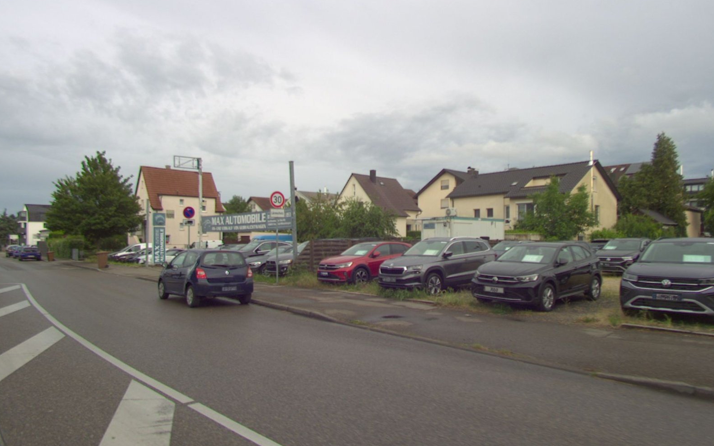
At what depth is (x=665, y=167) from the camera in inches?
2031

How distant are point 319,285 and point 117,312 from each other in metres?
6.25

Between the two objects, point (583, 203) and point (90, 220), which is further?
point (90, 220)

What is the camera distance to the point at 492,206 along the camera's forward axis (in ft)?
145

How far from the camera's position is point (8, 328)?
8112mm

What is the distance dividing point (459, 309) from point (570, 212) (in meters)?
25.6

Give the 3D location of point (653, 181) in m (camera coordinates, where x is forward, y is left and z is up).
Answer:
(51.74, -33.95, 4.62)

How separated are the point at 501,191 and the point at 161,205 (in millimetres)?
38135

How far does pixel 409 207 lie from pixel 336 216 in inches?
438

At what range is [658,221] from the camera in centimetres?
4284

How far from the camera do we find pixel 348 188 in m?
55.5

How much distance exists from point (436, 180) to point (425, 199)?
3.42 m

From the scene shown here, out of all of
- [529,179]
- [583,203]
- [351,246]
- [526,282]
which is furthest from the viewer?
[529,179]

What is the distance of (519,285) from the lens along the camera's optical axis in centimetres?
963

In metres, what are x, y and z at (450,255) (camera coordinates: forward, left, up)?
(12.82, -2.68, -0.90)

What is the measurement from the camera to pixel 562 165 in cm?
4358

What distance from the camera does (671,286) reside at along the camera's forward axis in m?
8.08

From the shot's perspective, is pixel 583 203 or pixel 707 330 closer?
pixel 707 330

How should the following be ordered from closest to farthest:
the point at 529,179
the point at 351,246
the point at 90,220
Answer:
the point at 351,246 → the point at 90,220 → the point at 529,179

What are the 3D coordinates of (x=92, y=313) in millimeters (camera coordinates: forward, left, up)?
(9898, 5821, -1943)

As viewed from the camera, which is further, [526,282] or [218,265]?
[218,265]

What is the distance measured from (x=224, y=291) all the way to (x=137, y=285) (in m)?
8.69

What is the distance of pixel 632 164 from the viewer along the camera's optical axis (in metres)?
63.3
